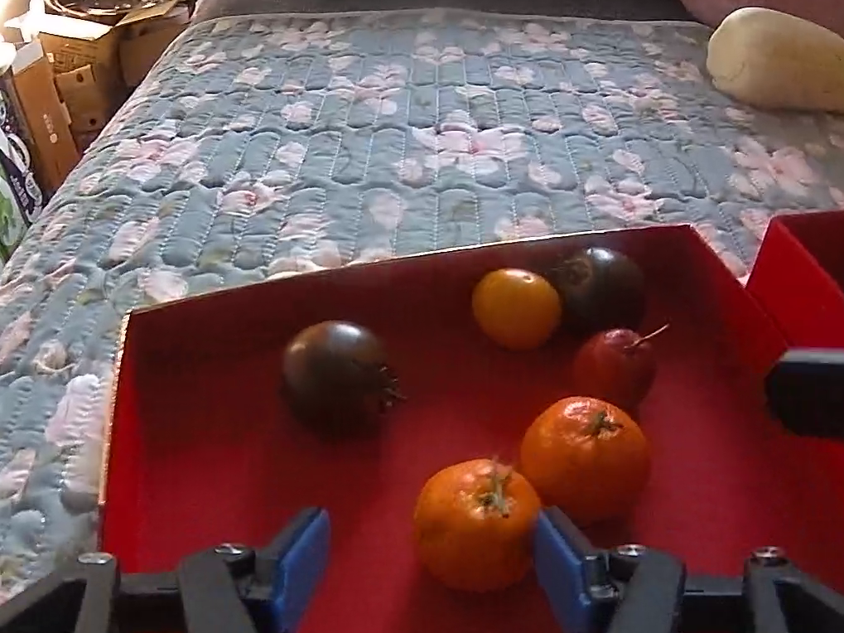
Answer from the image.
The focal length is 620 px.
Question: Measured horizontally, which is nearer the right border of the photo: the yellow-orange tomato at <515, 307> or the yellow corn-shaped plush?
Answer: the yellow corn-shaped plush

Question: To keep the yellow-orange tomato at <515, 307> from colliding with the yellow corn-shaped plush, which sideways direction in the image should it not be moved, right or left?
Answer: right

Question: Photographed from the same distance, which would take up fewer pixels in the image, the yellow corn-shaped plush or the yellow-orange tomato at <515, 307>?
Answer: the yellow-orange tomato

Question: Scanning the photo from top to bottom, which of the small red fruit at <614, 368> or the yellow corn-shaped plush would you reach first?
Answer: the yellow corn-shaped plush

